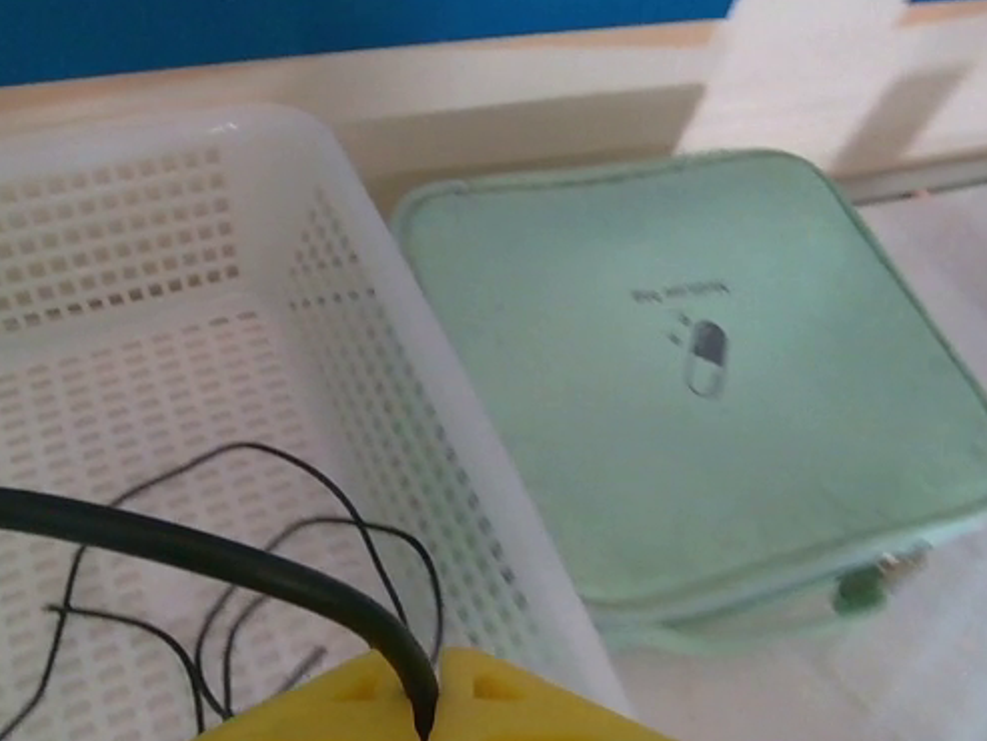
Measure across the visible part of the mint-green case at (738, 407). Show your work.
Actual size: about 22.2 cm
Opposite edges: (614, 167), (829, 581)
Size in pixels = sqrt((829 - 614)^2 + (581 - 167)^2) = 466 px
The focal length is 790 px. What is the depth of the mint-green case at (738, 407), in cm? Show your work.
Distance = focal length * actual size / size in pixels = 790 * 22.2 / 466 = 37.6 cm
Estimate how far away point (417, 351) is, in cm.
32.0
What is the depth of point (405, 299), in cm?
32.9
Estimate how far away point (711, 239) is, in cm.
38.9
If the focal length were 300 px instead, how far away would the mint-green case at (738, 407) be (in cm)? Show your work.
Distance = focal length * actual size / size in pixels = 300 * 22.2 / 466 = 14.3 cm
